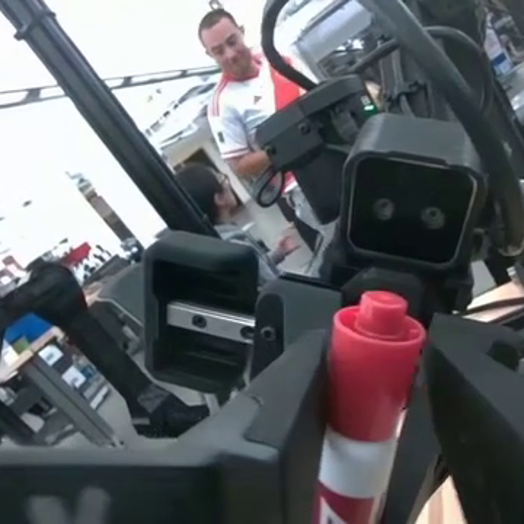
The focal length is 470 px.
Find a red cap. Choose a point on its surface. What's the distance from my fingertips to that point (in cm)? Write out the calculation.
Where the fingertips would meet: pixel (375, 344), depth ≈ 10.9 cm
Red cap: pixel (379, 336), depth ≈ 9.1 cm
Ahead = object depth - fingertip depth = 9.1 - 10.9 = -1.8 cm
Right of the fingertips ≈ -0.1 cm
Down from the fingertips ≈ -0.4 cm
Distance = √(ahead² + right² + down²) = √((-1.8)² + (-0.1)² + (-0.4)²) = 1.8 cm
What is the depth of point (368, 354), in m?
0.089
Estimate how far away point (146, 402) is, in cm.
69.8
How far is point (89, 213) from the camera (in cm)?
440.4
